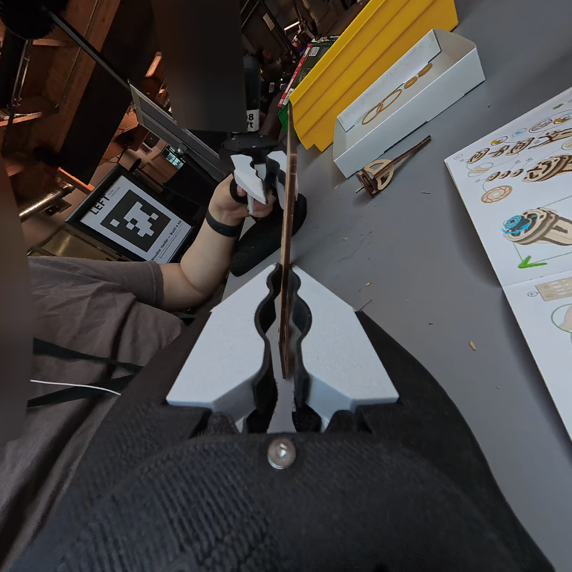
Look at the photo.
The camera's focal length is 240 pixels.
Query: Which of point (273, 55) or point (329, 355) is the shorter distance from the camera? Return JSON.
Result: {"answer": "point (329, 355)"}
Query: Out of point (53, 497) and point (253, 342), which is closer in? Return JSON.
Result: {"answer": "point (253, 342)"}
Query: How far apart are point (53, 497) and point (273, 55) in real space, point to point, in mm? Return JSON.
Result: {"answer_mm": 5764}
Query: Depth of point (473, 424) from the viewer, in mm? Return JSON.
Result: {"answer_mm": 113}
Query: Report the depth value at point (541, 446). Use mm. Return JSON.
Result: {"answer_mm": 96}
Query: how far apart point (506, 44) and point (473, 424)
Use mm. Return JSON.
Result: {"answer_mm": 386}
